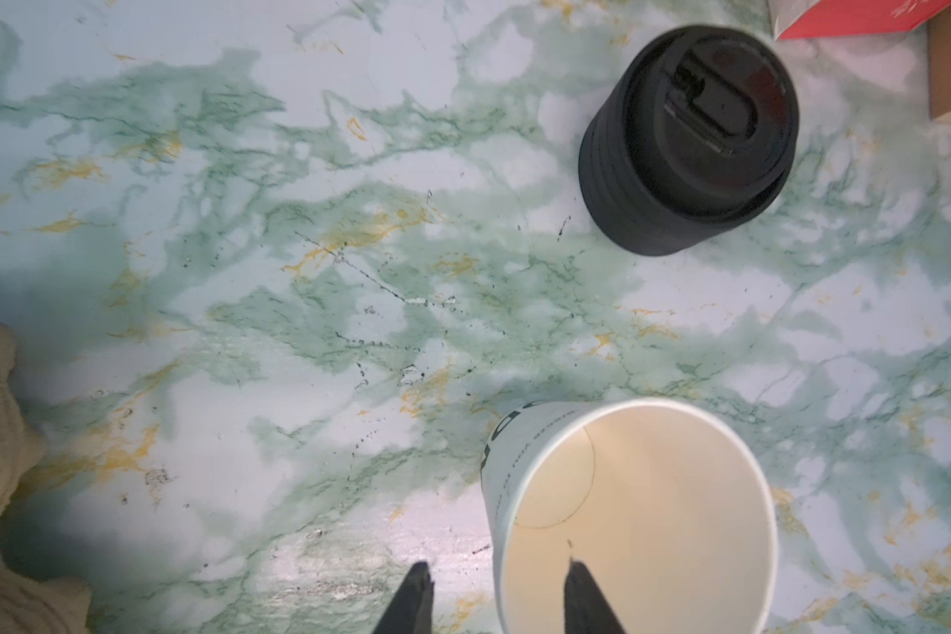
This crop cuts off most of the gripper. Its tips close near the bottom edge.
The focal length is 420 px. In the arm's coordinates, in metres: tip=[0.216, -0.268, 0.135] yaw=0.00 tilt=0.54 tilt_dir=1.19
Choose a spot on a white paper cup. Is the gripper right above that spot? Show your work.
White paper cup: pixel (697, 562)
Spot straight below the gripper: (437, 456)
Gap right in the image ≈ 0.083 m
Gap up in the image ≈ -0.021 m
Image right, in the arm's axes = (cos(yaw), sin(yaw)) = (cos(0.00), sin(0.00)) = (1.000, 0.000)
Image up, in the arm's axes = (-sin(yaw), cos(yaw)) = (0.000, 1.000)
Move = gap right × image right + gap up × image up = 0.083 × (1.000, 0.000) + (-0.021) × (0.000, 1.000) = (0.083, -0.021) m
Target = tip + move = (0.216, -0.268) + (0.083, -0.021) = (0.299, -0.289) m
Distance to move = √(0.083² + (-0.021)²) = 0.086 m
Lined up (within 0.02 m)? 0.086 ≥ 0.02, so no
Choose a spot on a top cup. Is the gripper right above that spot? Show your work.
Top cup: pixel (689, 141)
Spot straight below the gripper: (437, 456)
Gap right in the image ≈ 0.104 m
Gap up in the image ≈ 0.136 m
Image right, in the arm's axes = (cos(yaw), sin(yaw)) = (cos(0.00), sin(0.00)) = (1.000, 0.000)
Image up, in the arm's axes = (-sin(yaw), cos(yaw)) = (0.000, 1.000)
Move = gap right × image right + gap up × image up = 0.104 × (1.000, 0.000) + 0.136 × (0.000, 1.000) = (0.104, 0.136) m
Target = tip + move = (0.216, -0.268) + (0.104, 0.136) = (0.320, -0.132) m
Distance to move = √(0.104² + 0.136²) = 0.171 m
Lined up (within 0.02 m)? 0.171 ≥ 0.02, so no
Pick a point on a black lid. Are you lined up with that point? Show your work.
Black lid: pixel (714, 112)
Spot straight below the gripper: (437, 456)
Gap right in the image ≈ 0.114 m
Gap up in the image ≈ 0.146 m
Image right, in the arm's axes = (cos(yaw), sin(yaw)) = (cos(0.00), sin(0.00)) = (1.000, 0.000)
Image up, in the arm's axes = (-sin(yaw), cos(yaw)) = (0.000, 1.000)
Move = gap right × image right + gap up × image up = 0.114 × (1.000, 0.000) + 0.146 × (0.000, 1.000) = (0.114, 0.146) m
Target = tip + move = (0.216, -0.268) + (0.114, 0.146) = (0.330, -0.122) m
Distance to move = √(0.114² + 0.146²) = 0.185 m
Lined up (within 0.02 m)? 0.185 ≥ 0.02, so no
